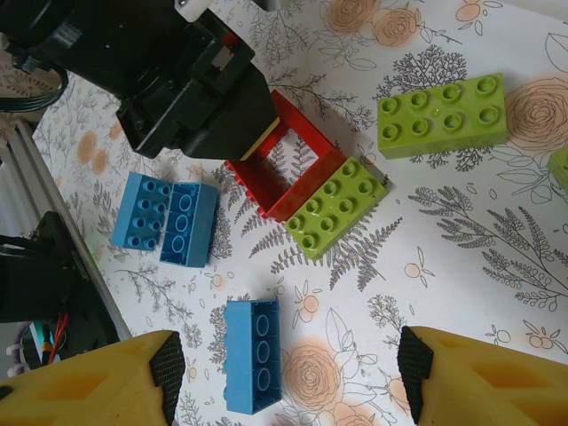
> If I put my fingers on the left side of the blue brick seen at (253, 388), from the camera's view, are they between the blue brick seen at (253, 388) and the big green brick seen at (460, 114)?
no
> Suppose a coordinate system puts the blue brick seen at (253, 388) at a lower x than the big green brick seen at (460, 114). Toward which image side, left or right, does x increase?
right
